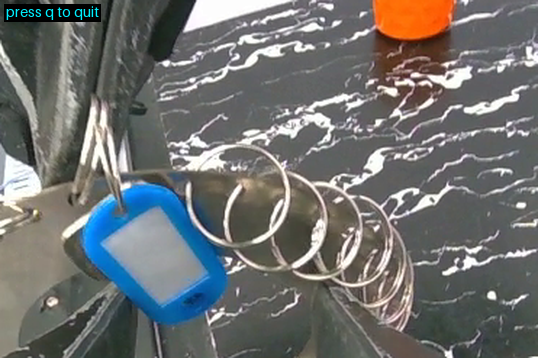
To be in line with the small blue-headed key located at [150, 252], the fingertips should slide 1.5 cm left.
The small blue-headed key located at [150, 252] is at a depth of 11.7 cm.
